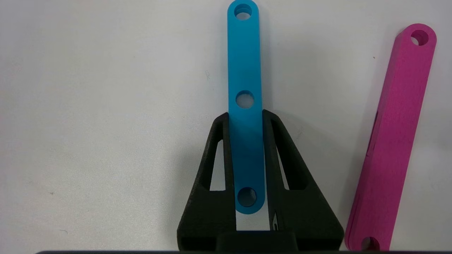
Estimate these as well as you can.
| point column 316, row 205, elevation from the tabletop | 4.5cm. |
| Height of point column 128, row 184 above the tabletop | 0.0cm. |
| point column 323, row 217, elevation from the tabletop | 4.8cm. |
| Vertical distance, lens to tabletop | 12.5cm. |
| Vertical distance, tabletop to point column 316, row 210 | 4.6cm. |
